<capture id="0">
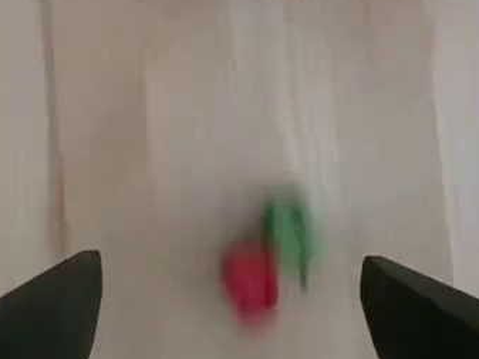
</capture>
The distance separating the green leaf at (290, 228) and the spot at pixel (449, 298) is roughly 0.120 m.
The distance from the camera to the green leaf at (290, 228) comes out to 0.204 m.
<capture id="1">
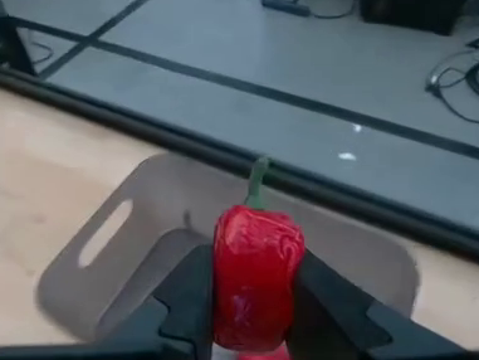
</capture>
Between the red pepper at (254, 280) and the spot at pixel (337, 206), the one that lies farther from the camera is the spot at pixel (337, 206).
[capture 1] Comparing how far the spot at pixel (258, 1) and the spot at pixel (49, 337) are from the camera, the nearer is the spot at pixel (49, 337).
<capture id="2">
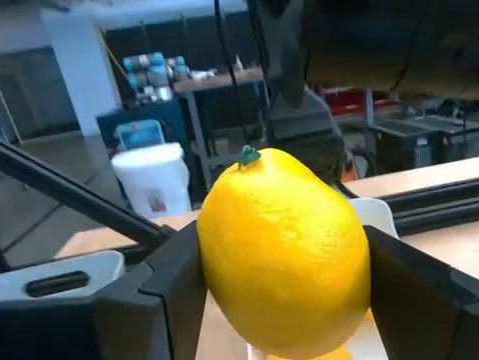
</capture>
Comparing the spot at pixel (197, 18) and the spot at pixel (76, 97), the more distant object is the spot at pixel (76, 97).
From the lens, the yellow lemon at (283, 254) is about 0.076 m away.
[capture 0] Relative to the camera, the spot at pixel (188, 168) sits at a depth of 0.228 m.
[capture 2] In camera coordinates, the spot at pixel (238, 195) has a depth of 0.085 m.
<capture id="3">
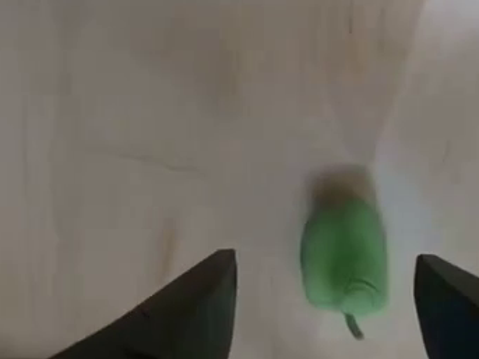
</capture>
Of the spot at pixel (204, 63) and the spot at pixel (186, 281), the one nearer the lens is the spot at pixel (186, 281).
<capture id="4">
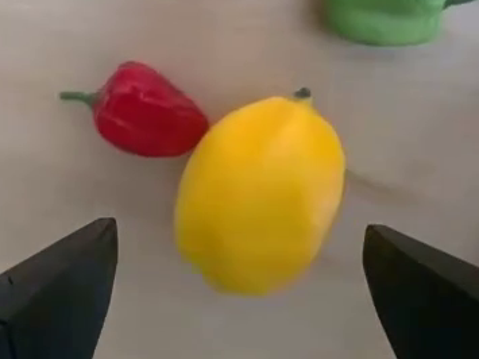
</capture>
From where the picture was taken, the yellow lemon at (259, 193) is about 0.120 m away.
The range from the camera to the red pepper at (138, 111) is 0.130 m.
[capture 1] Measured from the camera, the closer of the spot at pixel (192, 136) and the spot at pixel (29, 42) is the spot at pixel (192, 136).
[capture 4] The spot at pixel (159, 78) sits 0.135 m from the camera.
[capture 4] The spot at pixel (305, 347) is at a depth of 0.206 m.
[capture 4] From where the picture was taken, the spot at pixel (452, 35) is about 0.154 m away.
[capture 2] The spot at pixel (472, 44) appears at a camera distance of 0.139 m.
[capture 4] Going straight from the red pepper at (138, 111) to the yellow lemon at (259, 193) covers 0.045 m.
